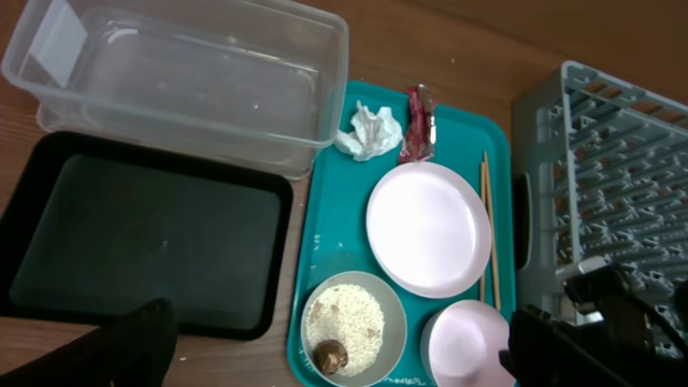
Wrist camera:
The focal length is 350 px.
**Question:** The teal tray at (335, 247) is where the pink bowl at (464, 339) has to end up. Which way does it move, left or right?
**Answer:** left

**Question:** Within the camera frame, is the tissue at (373, 139) situated up or down from the pink bowl at (464, 339)?
**Answer:** up

**Question:** If the gripper's fingertips can travel only 27 cm, is the pale plate at (426, 216) out of reach?
**Answer:** yes

**Question:** Would the tissue at (373, 139) need to be moved right to sit directly in line with the unmoving gripper?
**Answer:** no

**Question:** Does the gripper undershoot the pink bowl at (464, 339) with its fingertips when it advances 20 cm in its pointing direction?
**Answer:** yes

